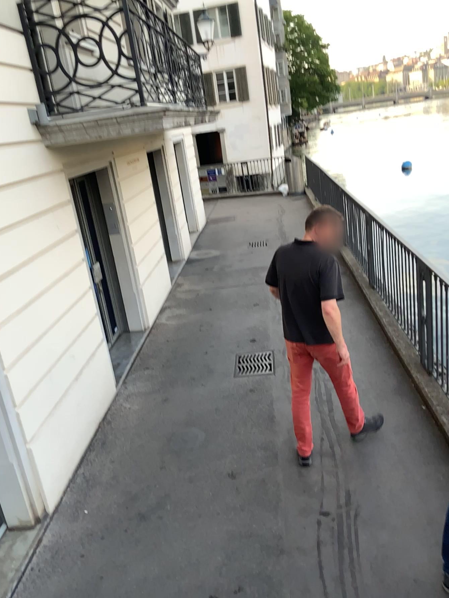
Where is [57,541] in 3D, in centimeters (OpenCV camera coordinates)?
(-108, 156, 346)

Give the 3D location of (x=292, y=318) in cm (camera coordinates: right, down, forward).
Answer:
(45, 13, 353)

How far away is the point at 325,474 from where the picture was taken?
12.2ft

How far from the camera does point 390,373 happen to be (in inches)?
192

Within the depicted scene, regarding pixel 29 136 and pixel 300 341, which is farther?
pixel 29 136

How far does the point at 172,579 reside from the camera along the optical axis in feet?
10.0

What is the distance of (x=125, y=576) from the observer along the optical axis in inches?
123

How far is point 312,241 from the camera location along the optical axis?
3.41 metres

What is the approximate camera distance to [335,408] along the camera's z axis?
4.26m

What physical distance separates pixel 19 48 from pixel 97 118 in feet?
2.41

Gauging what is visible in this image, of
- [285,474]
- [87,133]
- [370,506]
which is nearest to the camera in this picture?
[370,506]

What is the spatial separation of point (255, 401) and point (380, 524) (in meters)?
1.81

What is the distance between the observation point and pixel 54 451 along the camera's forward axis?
3908 millimetres

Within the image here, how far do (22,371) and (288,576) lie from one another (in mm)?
2077

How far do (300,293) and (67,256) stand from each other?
2.18m

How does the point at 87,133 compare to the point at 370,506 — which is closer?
the point at 370,506

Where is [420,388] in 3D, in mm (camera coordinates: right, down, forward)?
(1645, 754, 4474)

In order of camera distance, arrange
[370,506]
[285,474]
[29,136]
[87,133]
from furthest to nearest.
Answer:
[87,133], [29,136], [285,474], [370,506]

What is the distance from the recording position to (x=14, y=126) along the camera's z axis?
12.6 ft

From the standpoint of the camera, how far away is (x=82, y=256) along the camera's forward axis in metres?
4.93

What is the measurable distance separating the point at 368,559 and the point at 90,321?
3.08 metres

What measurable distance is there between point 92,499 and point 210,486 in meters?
0.84

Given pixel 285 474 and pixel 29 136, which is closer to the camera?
pixel 285 474
